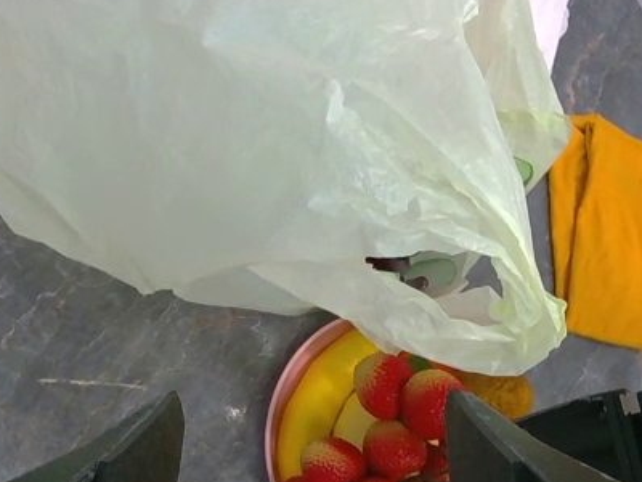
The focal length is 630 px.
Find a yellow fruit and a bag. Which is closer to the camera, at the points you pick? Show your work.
Yellow fruit: pixel (326, 386), depth ~ 44.8 cm
Bag: pixel (222, 121), depth ~ 23.4 cm
Compare the depths: 23.4 < 44.8
Closer to the camera: bag
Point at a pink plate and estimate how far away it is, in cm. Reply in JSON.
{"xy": [326, 334], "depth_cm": 46.6}
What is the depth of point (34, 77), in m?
0.281
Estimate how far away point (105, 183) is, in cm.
29.8
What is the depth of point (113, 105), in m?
0.264
